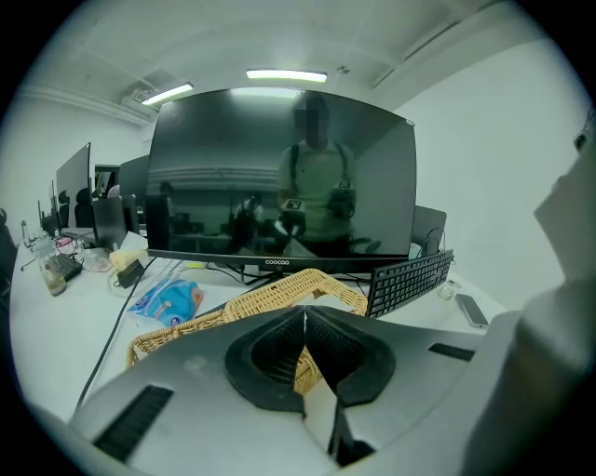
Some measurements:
the wicker basket at <278, 296> distance from lens	8 in.
distance camera to the large dark monitor at <278, 177>	9 in.
farther item, pixel <380, 236> vs pixel <416, 228>	Pixel <416, 228>.
pixel <343, 165> camera depth	10 in.
pixel <338, 191> distance to camera	10 in.
pixel <255, 208> z-depth	10 in.
